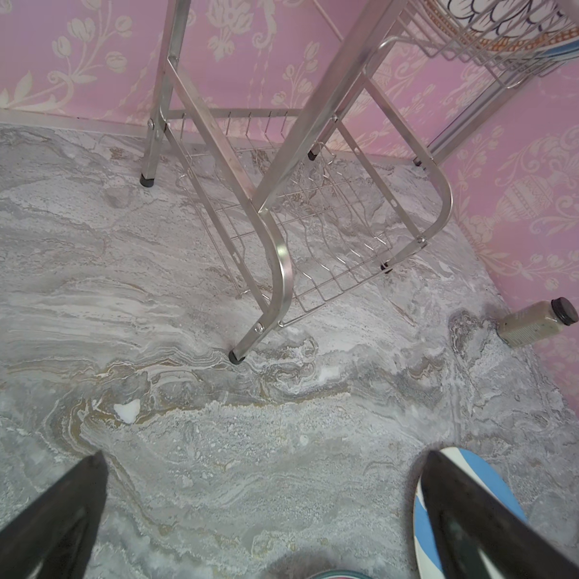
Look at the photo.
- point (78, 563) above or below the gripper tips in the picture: below
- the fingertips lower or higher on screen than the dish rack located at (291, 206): lower
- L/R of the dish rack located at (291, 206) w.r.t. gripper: right
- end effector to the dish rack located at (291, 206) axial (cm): 43.9
